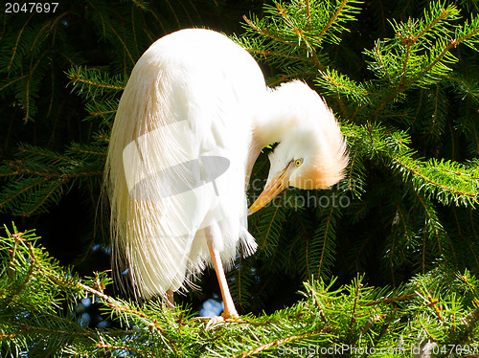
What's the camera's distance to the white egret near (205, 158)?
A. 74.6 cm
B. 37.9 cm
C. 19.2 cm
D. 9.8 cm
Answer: A
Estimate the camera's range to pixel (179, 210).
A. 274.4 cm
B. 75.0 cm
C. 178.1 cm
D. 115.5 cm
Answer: B
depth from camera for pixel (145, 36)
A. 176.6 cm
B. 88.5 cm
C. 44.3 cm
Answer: B
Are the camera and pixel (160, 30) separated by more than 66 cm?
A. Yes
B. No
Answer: A
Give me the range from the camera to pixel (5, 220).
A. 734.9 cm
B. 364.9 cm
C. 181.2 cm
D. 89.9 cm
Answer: D
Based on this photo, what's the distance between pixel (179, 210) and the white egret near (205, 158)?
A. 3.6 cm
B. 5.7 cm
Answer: B
